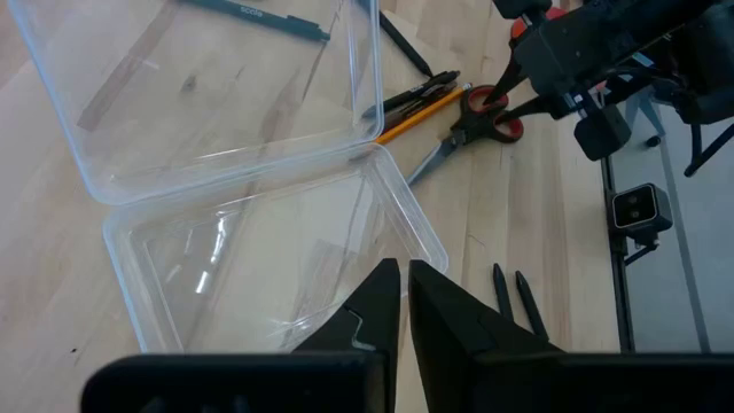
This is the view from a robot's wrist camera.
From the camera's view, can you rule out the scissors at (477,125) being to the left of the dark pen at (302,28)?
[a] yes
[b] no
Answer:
a
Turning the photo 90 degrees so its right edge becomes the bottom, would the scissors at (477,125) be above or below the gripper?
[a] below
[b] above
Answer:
a
